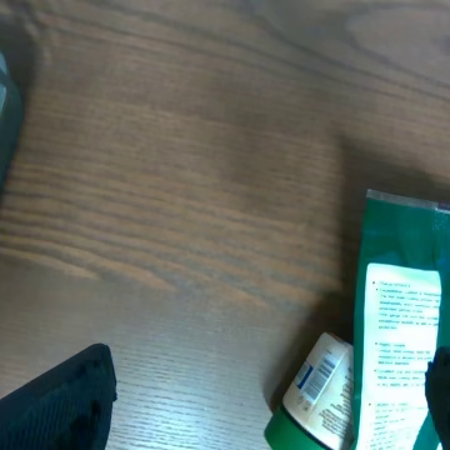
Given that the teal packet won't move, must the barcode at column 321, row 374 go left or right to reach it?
right

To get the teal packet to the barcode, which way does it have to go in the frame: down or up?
down

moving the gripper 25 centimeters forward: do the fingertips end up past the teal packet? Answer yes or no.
yes

